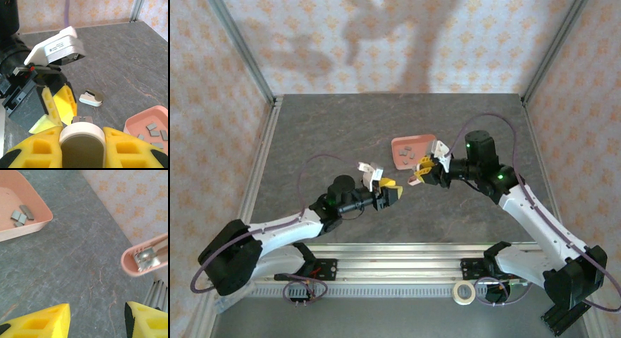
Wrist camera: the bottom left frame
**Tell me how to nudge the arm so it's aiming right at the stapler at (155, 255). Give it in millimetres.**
45 right; 25 up

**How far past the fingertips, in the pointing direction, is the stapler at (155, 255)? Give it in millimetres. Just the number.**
32

